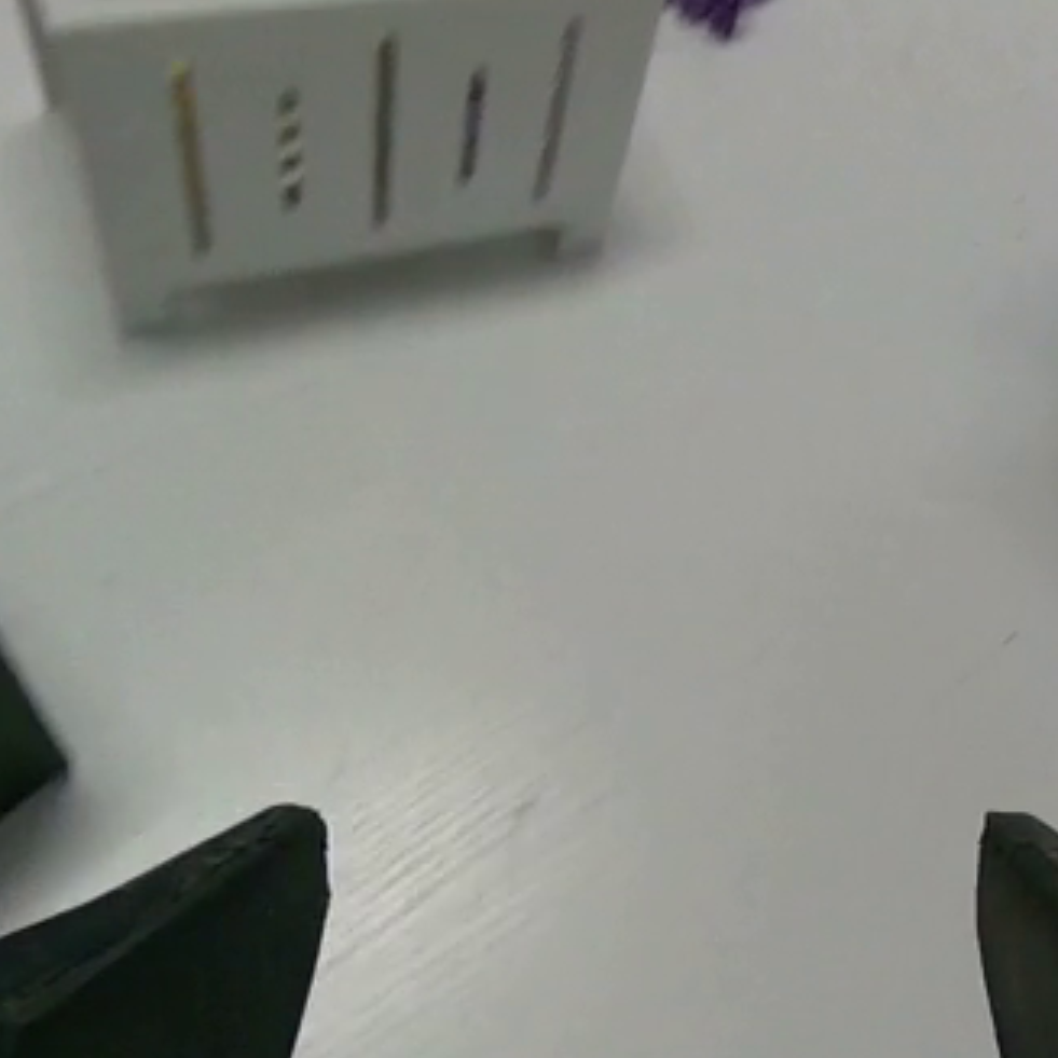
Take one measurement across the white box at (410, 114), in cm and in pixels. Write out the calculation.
Actual span ≈ 18.9 cm
Endpoints: (63, 114), (632, 114)
Span in the image = 632 - 63 = 569 px
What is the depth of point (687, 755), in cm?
44.3
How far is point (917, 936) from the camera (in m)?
0.438
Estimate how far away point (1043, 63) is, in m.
0.634
